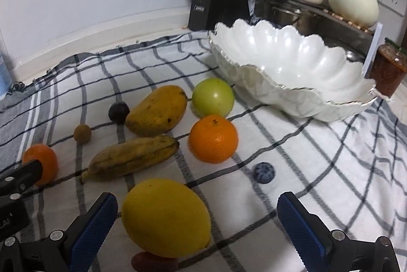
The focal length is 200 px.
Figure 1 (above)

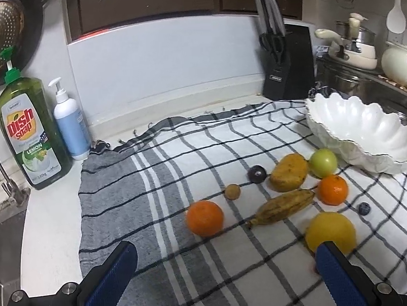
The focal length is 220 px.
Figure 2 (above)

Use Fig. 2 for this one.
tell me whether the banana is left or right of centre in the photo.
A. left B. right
B.

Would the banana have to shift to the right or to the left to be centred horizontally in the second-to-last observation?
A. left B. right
B.

